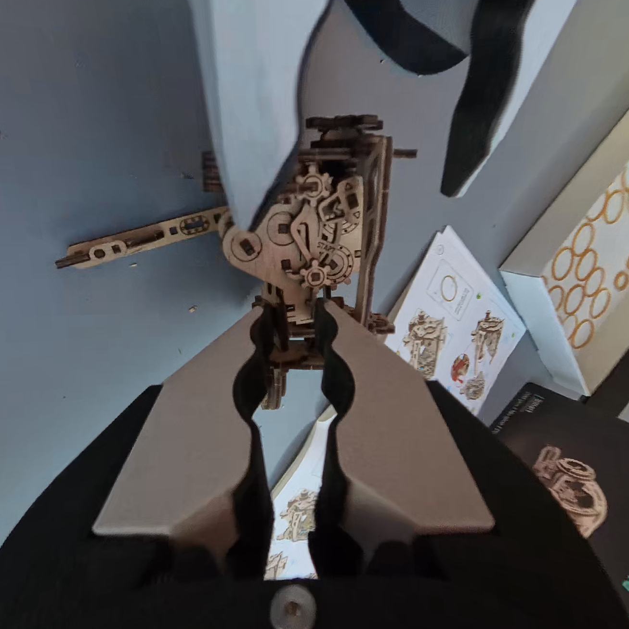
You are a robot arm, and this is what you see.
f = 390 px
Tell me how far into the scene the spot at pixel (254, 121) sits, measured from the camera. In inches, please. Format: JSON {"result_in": 3.2}
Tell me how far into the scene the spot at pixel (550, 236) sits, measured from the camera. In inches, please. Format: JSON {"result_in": 11.3}
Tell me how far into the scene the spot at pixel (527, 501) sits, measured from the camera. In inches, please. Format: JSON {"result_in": 2.6}
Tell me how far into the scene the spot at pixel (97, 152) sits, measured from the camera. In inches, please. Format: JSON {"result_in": 6.2}
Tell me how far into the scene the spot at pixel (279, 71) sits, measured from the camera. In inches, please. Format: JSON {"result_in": 3.0}
